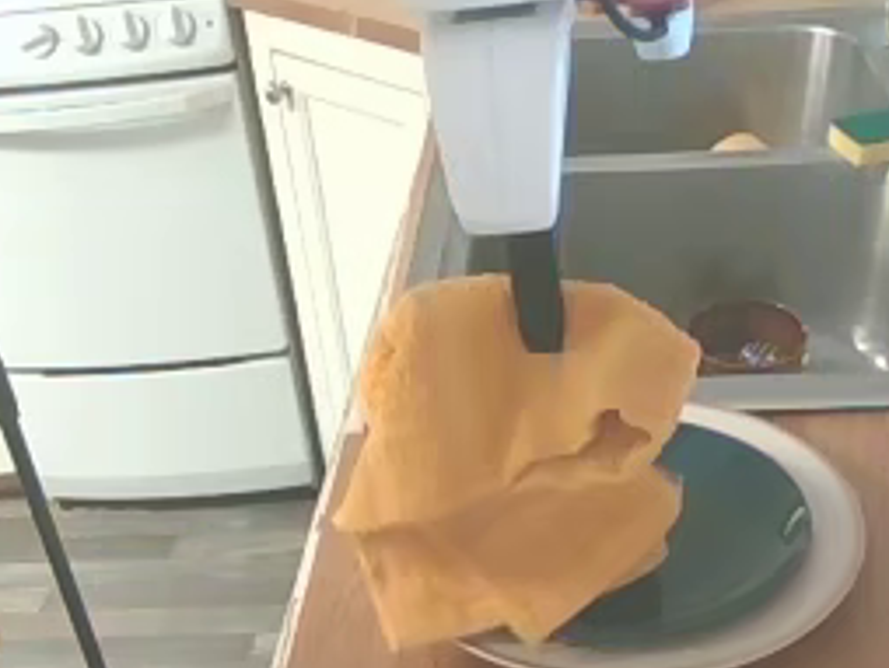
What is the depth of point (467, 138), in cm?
48.0
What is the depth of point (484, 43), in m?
0.470
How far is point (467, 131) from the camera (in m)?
0.479
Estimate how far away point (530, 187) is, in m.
0.485
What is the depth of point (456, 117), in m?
0.478
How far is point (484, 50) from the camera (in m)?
0.470
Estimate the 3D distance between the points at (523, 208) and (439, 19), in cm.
7.2
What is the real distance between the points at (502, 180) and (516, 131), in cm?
1.8
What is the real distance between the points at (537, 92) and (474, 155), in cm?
3.1
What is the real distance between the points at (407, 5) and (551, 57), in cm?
5.3
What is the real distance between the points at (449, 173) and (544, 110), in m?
0.040
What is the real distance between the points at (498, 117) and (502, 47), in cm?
2.3
